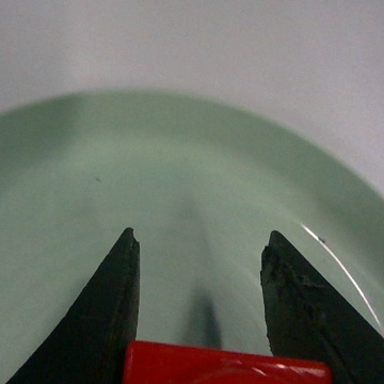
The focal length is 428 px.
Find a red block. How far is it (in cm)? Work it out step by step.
Location: (225, 375)
Edge pixels: (124, 366), (326, 366)
Span in pixels = 326 − 124 = 202 px
Actual span ≈ 3.2 cm
Distance from the camera = focal length × actual span ÷ span in pixels = 428 × 3.2 ÷ 202 = 6.8 cm
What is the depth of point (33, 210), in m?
0.129
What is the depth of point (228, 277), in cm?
12.2
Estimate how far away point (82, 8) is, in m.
0.190
